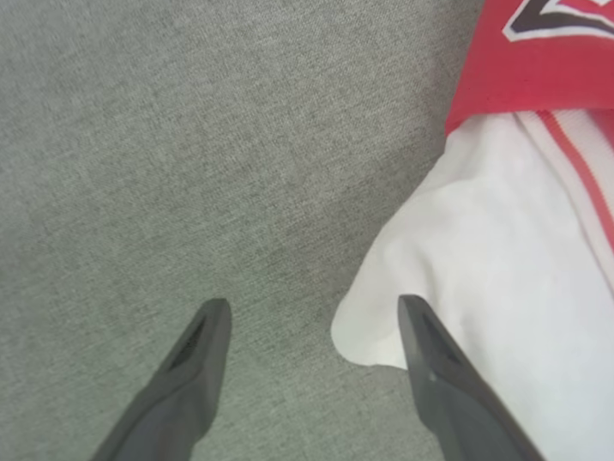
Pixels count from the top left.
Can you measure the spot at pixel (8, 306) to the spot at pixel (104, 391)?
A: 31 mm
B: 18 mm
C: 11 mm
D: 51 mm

D: 51 mm

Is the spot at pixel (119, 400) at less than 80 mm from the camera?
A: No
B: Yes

A: No

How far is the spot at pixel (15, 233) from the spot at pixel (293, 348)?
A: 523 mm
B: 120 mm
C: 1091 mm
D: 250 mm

B: 120 mm

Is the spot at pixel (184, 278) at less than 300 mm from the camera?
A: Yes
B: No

A: Yes

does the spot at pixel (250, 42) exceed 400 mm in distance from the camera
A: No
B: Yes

A: No

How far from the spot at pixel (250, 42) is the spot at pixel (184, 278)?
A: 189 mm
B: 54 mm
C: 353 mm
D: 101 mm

D: 101 mm

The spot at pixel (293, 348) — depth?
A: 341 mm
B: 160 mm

B: 160 mm

